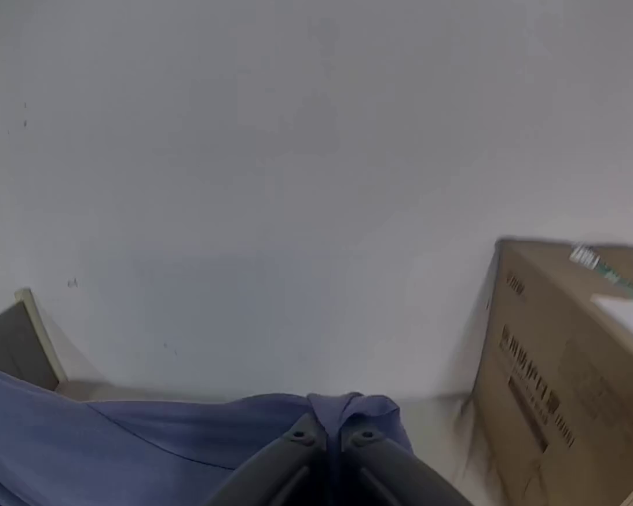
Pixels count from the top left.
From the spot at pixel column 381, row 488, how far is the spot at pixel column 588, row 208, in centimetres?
94.8 centimetres.
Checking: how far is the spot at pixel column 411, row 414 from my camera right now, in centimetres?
82.4 centimetres.
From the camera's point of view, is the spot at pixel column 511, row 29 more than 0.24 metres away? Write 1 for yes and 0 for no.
1
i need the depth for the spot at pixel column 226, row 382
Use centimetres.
93.6 centimetres.
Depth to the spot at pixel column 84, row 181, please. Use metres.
0.775 metres.
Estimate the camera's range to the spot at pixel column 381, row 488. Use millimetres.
64 millimetres.
